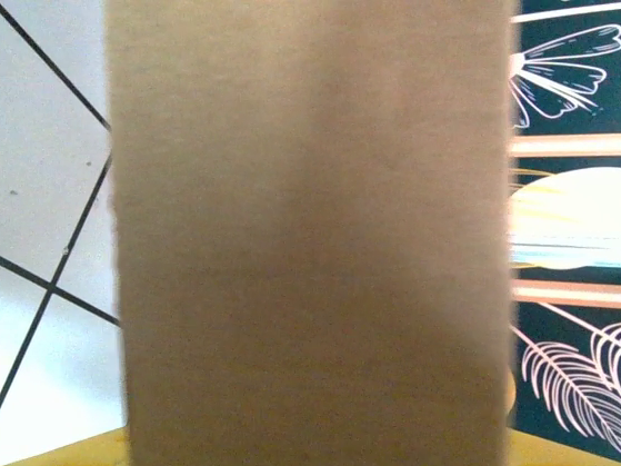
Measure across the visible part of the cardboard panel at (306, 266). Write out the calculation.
Actual size ~ 4.9 cm
Edges: (119, 266), (509, 266)
Size in pixels = 509 - 119 = 390 px
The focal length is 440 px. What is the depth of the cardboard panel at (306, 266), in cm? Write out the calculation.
Depth = focal length * actual size / size in pixels = 440 * 4.9 / 390 = 5.5 cm
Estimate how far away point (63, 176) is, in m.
0.234
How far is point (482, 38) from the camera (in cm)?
5.2
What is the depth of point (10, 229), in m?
0.208
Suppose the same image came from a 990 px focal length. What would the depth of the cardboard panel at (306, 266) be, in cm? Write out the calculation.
Depth = focal length * actual size / size in pixels = 990 * 4.9 / 390 = 12.4 cm
